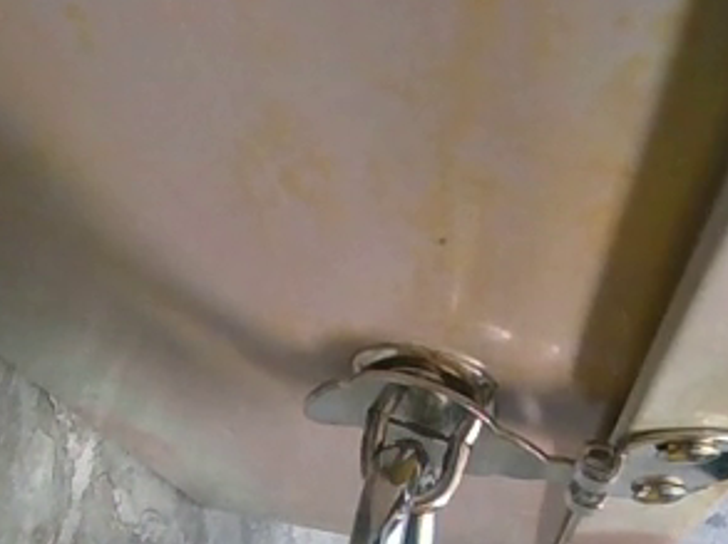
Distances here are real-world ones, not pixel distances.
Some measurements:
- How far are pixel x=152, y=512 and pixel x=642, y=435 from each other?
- Around 4.2 inches.
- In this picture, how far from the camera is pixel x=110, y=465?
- Looks like 6.0 inches.
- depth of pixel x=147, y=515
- Close to 6.7 inches.
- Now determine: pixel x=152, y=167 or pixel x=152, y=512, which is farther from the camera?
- Pixel x=152, y=512 sits farther back.
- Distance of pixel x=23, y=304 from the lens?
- It's 3.8 inches away.
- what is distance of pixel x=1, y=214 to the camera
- It's 3.1 inches away.
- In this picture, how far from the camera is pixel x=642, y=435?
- I'd say 3.5 inches.
